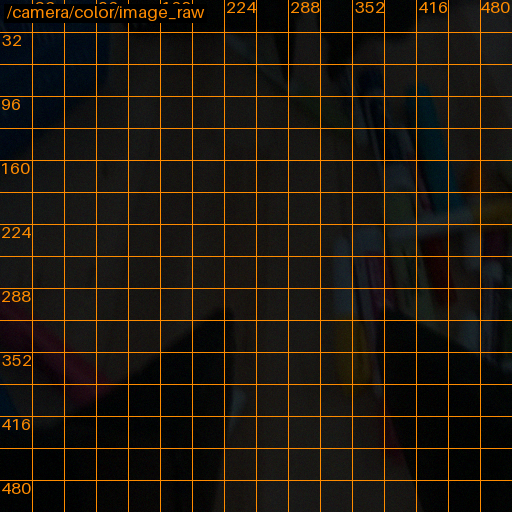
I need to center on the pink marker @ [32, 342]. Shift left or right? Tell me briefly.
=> From what I can see, left.
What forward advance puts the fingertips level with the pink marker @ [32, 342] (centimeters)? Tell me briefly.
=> Estimated 9.0 cm.
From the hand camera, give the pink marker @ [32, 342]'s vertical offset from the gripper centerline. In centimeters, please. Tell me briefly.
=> It's 5.6 cm down.
